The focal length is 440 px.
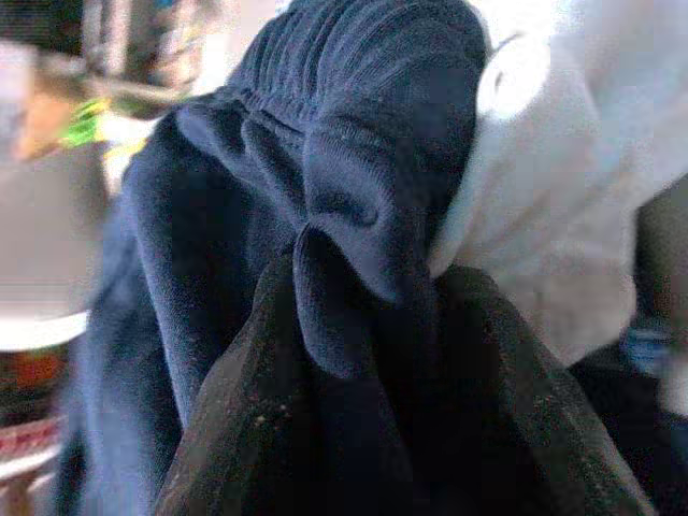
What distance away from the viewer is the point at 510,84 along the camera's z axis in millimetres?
77

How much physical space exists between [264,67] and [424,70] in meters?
0.068

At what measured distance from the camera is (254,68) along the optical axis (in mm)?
136

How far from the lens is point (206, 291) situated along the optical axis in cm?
9.6

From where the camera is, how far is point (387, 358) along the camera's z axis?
0.230 ft

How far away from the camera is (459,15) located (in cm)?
9.2

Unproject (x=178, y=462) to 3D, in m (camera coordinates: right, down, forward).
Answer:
(-0.022, 0.027, 0.057)

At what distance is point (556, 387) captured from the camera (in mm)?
61

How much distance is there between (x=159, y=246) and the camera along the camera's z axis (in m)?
0.104

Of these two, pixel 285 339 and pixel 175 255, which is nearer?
pixel 285 339

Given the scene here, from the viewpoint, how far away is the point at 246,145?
11.8cm

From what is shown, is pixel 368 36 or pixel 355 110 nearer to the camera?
pixel 355 110

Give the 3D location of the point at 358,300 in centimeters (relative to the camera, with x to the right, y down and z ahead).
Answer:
(0.2, 0.7, 6.7)

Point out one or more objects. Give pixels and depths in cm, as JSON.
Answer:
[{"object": "navy garment", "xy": [356, 215], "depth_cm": 6.9}]

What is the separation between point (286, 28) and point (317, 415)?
115 millimetres

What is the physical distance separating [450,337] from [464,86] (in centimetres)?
4.6

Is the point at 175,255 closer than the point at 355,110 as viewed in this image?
No
